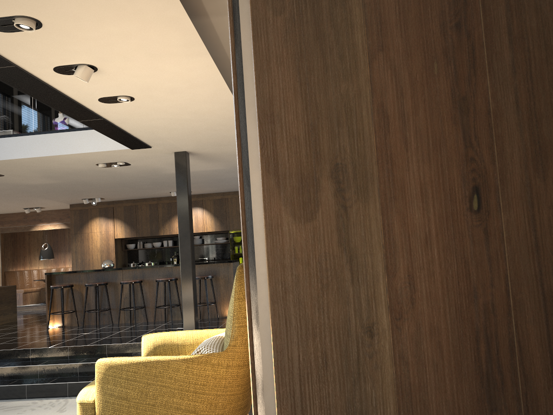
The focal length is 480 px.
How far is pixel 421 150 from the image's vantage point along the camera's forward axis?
1231mm

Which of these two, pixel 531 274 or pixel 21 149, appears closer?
pixel 531 274

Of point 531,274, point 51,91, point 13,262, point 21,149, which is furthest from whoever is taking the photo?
point 13,262

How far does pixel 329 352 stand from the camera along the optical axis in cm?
122

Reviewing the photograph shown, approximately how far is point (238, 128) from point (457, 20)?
64 centimetres

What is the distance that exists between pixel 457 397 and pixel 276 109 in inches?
33.9

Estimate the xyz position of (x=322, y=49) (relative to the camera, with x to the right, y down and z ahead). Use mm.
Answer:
(123, -437, 1273)

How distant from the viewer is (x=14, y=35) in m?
3.20

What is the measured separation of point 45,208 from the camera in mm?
12695

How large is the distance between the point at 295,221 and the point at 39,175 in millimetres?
8040

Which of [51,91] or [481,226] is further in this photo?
[51,91]

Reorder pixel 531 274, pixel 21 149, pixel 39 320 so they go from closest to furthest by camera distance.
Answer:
pixel 531 274
pixel 21 149
pixel 39 320

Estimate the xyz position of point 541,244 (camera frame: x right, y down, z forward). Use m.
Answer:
(0.66, 0.08, 1.19)

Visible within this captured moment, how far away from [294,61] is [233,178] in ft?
28.3

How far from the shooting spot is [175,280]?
8581mm

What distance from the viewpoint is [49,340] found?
7.51m

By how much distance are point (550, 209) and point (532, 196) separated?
0.05m

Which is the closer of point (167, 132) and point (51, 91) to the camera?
point (51, 91)

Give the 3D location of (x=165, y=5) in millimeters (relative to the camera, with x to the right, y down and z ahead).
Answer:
(-681, -1281, 2938)

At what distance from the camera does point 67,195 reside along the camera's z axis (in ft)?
34.8

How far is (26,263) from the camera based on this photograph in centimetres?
1400

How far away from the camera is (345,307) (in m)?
1.22

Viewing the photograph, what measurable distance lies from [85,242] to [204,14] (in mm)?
9686
